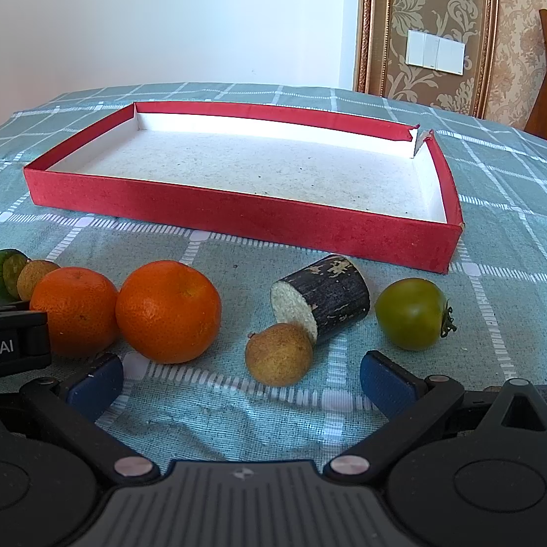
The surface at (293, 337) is 21 millimetres above the tabletop.
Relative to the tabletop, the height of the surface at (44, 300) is 33 millimetres.
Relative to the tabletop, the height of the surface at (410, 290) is 27 millimetres.
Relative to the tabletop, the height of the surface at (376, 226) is 26 millimetres.
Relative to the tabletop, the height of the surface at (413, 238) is 22 millimetres.
